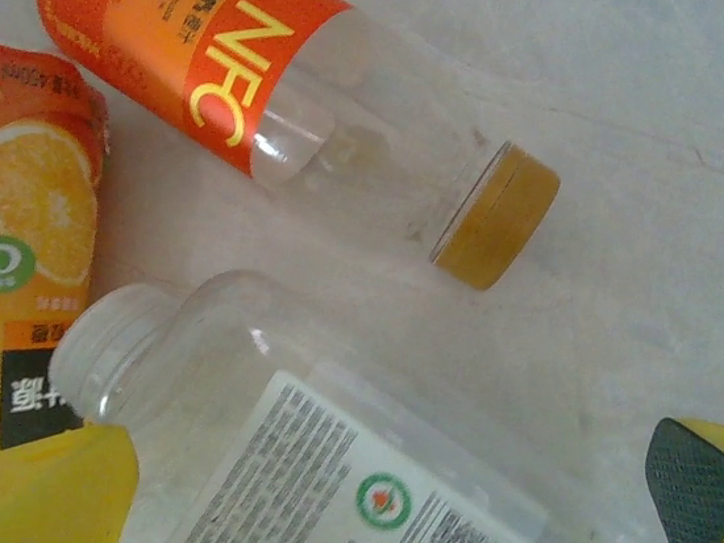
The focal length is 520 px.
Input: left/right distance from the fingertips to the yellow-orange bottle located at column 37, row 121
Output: 3.9 in to the left, roughly.
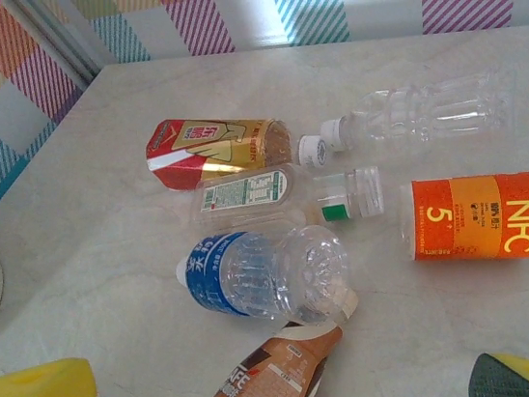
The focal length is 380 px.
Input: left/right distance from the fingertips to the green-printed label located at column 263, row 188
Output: 0.5 in to the left, roughly.
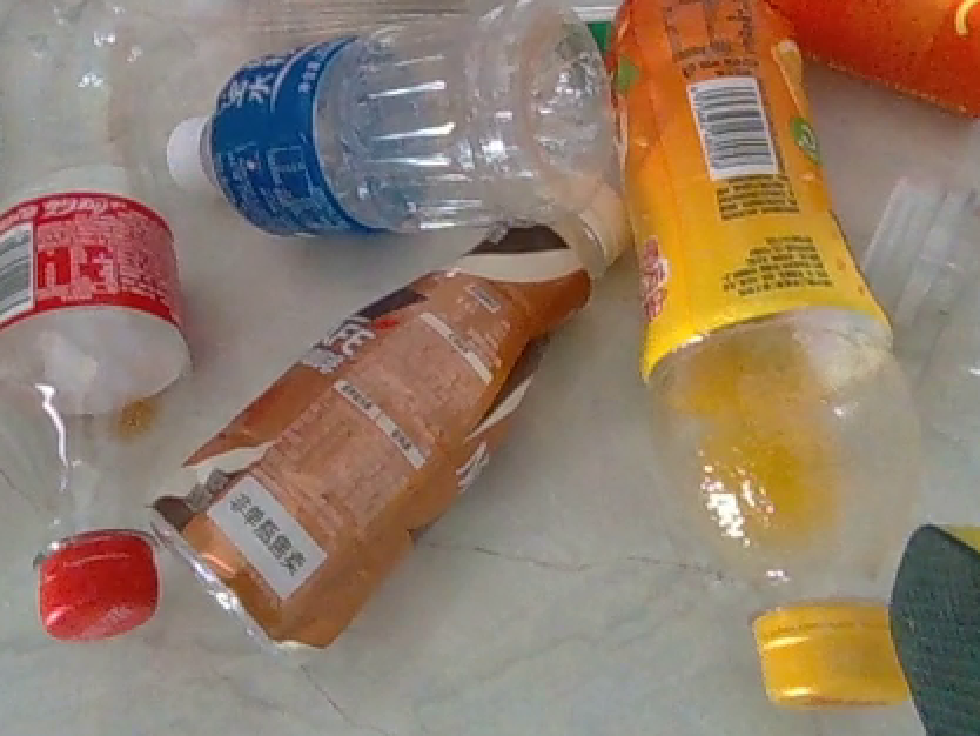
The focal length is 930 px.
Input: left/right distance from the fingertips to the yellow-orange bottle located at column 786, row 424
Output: 3.3 in to the right, roughly.
